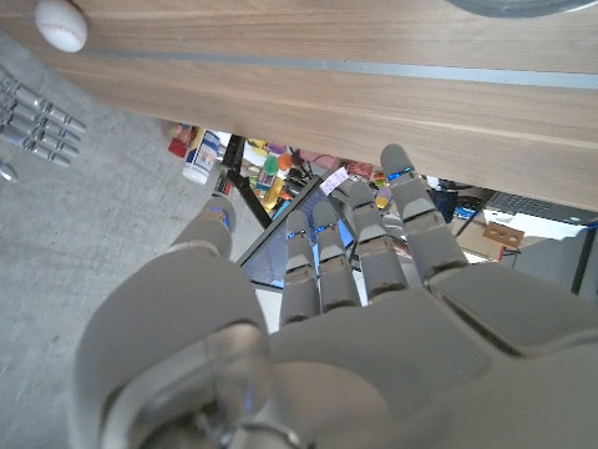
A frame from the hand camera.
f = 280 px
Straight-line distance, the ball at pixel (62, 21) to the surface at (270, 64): 30.9 centimeters.
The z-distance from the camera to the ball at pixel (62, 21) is 38.3 centimeters.
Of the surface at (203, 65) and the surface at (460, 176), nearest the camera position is the surface at (203, 65).
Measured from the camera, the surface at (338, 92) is 41.7 centimeters away.
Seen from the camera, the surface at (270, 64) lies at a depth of 39.9 centimeters.
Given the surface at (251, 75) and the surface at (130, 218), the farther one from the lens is the surface at (130, 218).
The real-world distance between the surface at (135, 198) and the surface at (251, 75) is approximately 69.1 centimeters.
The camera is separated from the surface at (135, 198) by 90.4 centimeters.
